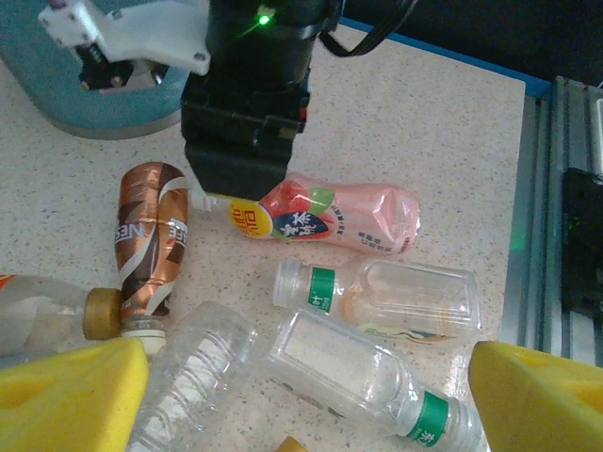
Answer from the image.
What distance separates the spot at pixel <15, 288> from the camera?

About 26.3 centimetres

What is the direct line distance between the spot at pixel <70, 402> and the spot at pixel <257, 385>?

About 24.3 centimetres

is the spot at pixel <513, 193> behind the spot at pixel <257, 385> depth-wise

Yes

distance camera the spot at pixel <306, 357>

About 24.6 centimetres

